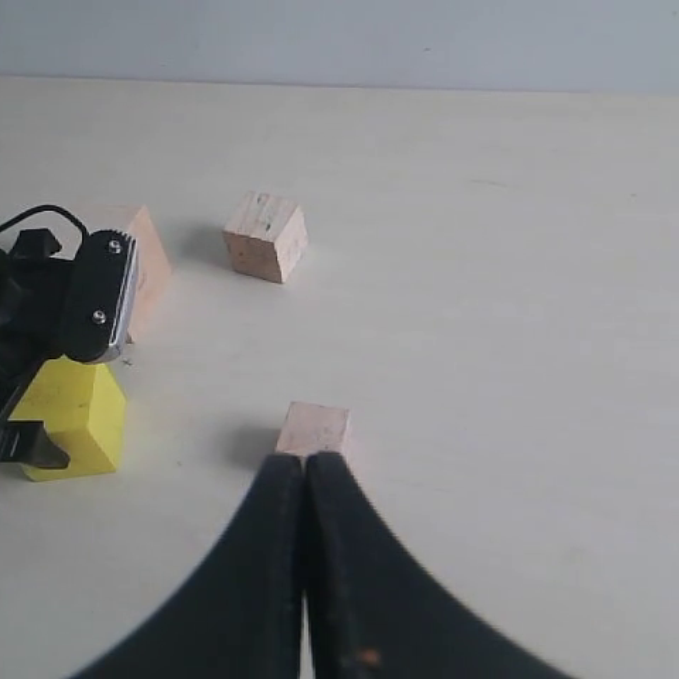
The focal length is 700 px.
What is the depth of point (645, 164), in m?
0.605
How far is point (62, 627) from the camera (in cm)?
42.1
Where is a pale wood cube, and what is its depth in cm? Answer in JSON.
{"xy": [266, 239], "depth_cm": 54.1}
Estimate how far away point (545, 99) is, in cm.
68.2
